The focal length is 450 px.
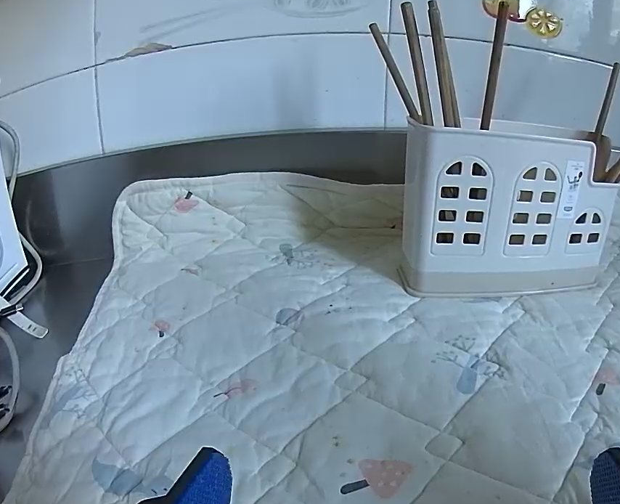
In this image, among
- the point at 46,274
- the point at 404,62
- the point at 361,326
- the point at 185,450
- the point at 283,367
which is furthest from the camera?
the point at 46,274

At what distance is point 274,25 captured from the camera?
1.430 feet

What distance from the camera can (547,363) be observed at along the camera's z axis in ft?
0.889

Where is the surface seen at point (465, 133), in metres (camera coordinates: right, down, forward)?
(0.109, -0.090, 0.307)

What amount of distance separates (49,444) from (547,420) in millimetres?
317

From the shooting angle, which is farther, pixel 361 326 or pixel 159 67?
pixel 159 67

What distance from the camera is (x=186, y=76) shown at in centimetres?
45.8

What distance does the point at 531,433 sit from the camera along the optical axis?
0.218m

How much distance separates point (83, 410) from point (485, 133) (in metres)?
0.342

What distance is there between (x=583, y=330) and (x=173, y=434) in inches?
12.18

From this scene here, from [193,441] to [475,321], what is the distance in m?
0.223

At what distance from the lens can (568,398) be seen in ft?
0.779

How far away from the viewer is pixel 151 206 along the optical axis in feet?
1.551

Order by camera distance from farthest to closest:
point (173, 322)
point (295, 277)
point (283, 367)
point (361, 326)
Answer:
point (295, 277), point (173, 322), point (361, 326), point (283, 367)

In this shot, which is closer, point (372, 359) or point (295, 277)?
point (372, 359)

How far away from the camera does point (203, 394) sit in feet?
0.895

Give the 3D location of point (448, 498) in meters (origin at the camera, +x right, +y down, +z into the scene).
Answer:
(0.064, 0.120, 0.187)

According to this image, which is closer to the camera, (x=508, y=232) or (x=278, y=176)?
(x=508, y=232)

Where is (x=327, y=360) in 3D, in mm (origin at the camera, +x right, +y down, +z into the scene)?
(11, 73, 295)

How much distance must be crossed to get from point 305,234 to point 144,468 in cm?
30.8

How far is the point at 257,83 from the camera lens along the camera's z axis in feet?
1.518

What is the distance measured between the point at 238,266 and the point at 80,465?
0.247 m

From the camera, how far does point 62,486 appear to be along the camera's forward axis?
20.5cm
